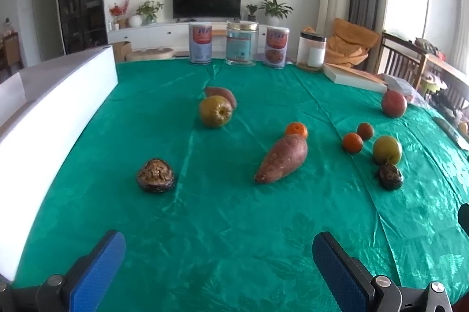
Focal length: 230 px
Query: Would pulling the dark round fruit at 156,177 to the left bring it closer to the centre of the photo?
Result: no
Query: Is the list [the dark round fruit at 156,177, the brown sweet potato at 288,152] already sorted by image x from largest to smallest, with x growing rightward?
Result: no
